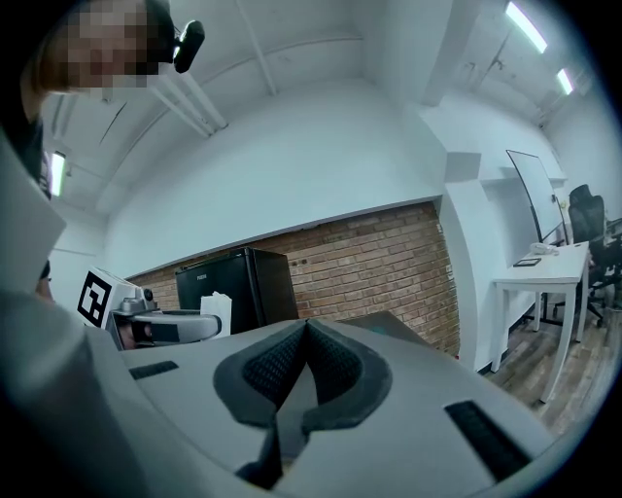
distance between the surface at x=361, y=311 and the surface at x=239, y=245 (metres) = 0.99
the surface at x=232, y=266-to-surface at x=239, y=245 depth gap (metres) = 0.60
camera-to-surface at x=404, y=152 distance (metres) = 0.90
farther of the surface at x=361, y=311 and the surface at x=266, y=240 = surface at x=266, y=240
